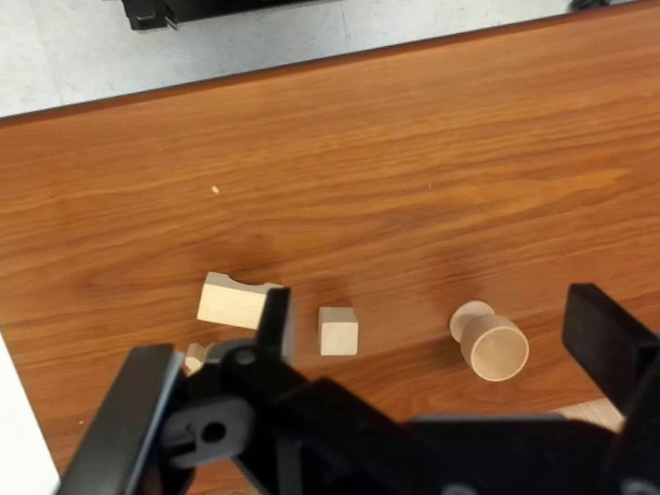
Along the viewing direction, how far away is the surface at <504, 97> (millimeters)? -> Maybe 387 millimeters.
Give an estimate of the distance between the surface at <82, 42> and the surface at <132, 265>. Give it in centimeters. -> Straight line: 98.7 centimeters.
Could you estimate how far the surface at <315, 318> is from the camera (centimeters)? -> Roughly 42.5 centimeters from the viewpoint.
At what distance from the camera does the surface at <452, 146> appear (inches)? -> I'd say 15.5 inches.
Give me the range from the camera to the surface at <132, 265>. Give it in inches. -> The depth is 15.8 inches.
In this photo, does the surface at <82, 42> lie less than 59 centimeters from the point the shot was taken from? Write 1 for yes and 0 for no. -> 0
